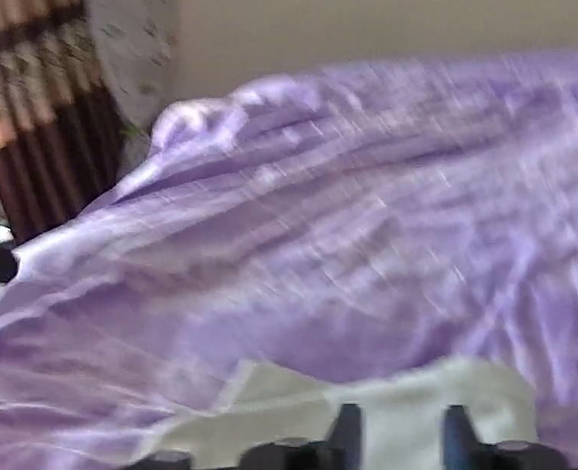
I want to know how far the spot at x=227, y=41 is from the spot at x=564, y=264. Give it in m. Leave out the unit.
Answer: 1.81
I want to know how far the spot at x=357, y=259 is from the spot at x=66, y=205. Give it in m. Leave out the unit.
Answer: 1.44
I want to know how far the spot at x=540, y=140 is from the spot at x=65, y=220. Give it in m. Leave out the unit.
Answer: 1.45
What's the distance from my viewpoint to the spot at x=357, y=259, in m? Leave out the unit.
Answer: 0.57
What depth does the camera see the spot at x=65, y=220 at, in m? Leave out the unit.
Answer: 1.73
